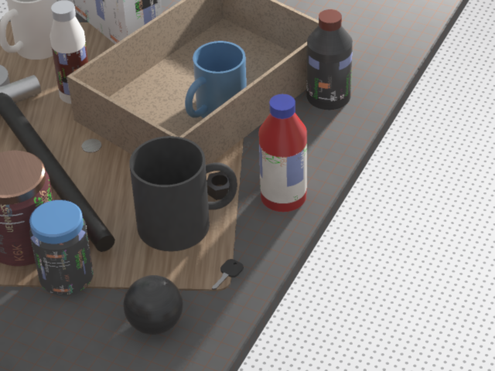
What's the camera depth reading for the bottle at (283,156)?

1.55 metres

What's the camera depth reading for the nut at (215,182)?

1.64 metres

What's the camera depth reading for the key at (229,271)?

1.53 metres

What's the camera depth reading for the surface at (273,364)?

2.59 metres

What's the camera depth reading for the mug at (216,76)?

1.68 metres

What's the camera depth reading for the surface at (259,10)?

1.84 metres

